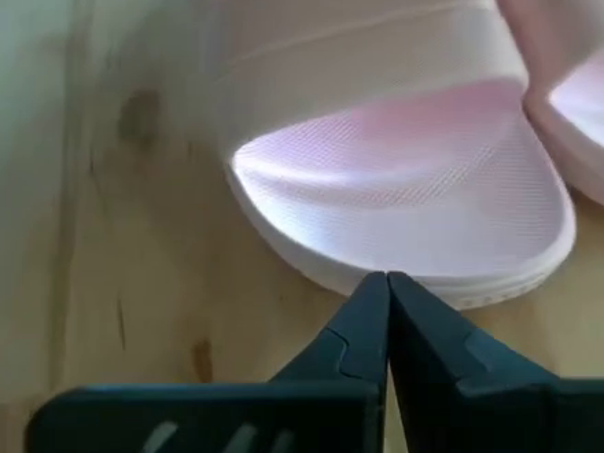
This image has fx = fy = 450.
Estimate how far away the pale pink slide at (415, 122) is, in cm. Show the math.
Actual size ≈ 9.2 cm
Endpoints: (223, 155), (520, 105)
Size in the image = sqrt((520 - 223)^2 + (155 - 105)^2) = 301 px
Depth = focal length * actual size / size in the image = 450 * 9.2 / 301 = 13.8 cm
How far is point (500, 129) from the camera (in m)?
0.139
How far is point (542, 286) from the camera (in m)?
0.140
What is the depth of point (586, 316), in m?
0.134
